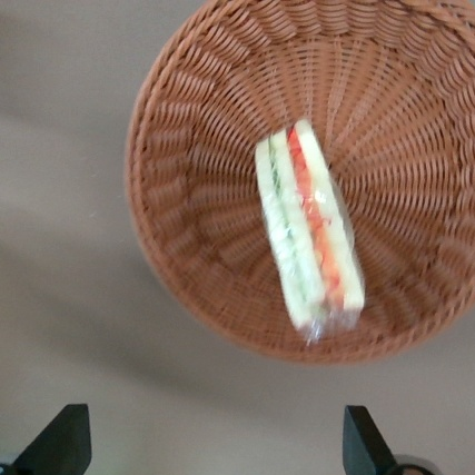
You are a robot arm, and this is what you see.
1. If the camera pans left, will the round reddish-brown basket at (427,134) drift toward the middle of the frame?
no
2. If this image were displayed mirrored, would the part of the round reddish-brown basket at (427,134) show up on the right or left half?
left
